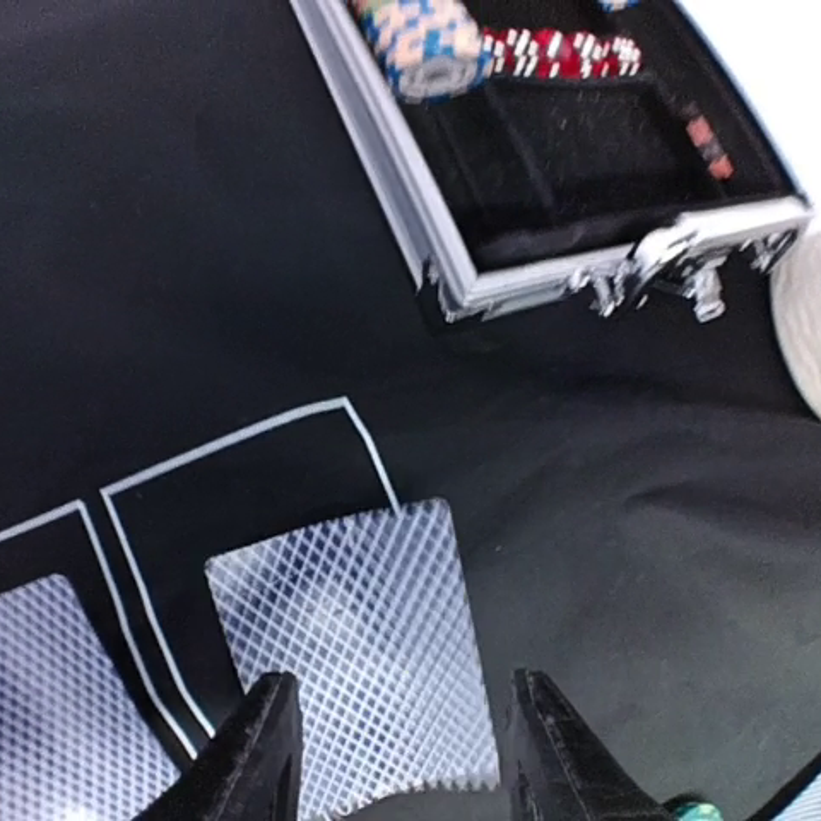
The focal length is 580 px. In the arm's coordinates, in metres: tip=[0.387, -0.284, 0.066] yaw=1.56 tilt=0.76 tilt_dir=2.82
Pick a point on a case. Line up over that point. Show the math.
Case: pixel (529, 192)
Spot straight below the gripper: (352, 654)
Offset right in the picture ≈ 0.055 m
Offset up in the picture ≈ 0.142 m
Picture right, in the arm's axes = (cos(yaw), sin(yaw)) = (cos(1.56), sin(1.56)) = (0.011, 1.000)
Picture up, in the arm's axes = (-sin(yaw), cos(yaw)) = (-1.000, 0.011)
Move = offset right · picture right + offset up · picture up = 0.055 · (0.011, 1.000) + 0.142 · (-1.000, 0.011) = (-0.141, 0.057) m
New position = tip + move = (0.387, -0.284) + (-0.141, 0.057) = (0.246, -0.227) m
Distance to move = √((-0.141)² + 0.057²) = 0.152 m
Lined up already (within 0.02 m)? 0.152 ≥ 0.02, so no
